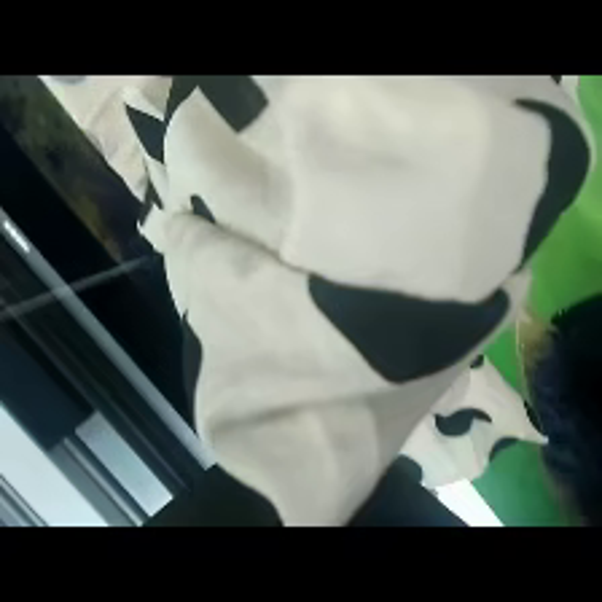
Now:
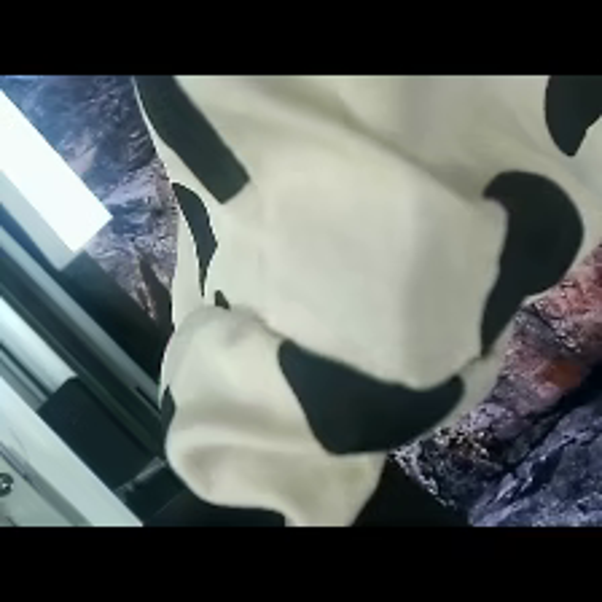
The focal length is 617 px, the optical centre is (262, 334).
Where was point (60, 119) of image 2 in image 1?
out of view
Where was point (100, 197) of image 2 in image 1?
out of view
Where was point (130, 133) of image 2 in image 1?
out of view
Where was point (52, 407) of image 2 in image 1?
out of view
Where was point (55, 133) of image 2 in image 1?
out of view
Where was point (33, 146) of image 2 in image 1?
out of view
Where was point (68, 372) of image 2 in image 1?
out of view
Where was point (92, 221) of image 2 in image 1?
out of view
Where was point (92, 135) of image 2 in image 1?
out of view
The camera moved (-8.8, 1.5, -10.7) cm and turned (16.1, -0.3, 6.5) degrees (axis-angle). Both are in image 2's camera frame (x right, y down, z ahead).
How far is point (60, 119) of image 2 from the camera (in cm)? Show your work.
Same point in image 1: out of view, so can't triangulate
Estimated depth ≈ 54.4 cm
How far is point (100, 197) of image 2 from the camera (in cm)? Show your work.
Same point in image 1: out of view, so can't triangulate
Estimated depth ≈ 54.2 cm
